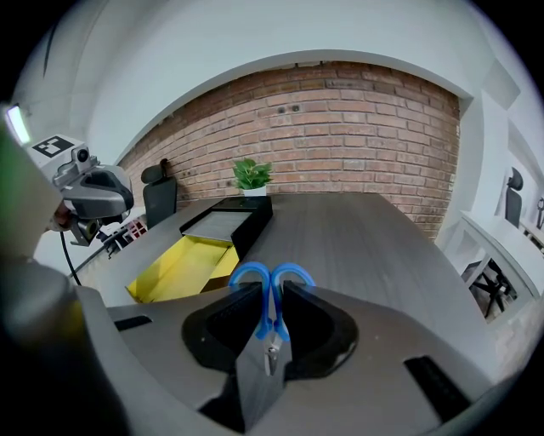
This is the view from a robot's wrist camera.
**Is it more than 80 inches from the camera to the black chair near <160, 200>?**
no

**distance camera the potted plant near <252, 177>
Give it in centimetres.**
50.1 centimetres

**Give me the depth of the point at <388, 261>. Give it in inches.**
9.0 inches

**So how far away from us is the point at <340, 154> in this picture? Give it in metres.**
0.567 metres

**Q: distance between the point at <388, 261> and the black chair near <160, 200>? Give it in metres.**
1.339 metres

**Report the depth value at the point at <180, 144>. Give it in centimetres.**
75.3 centimetres

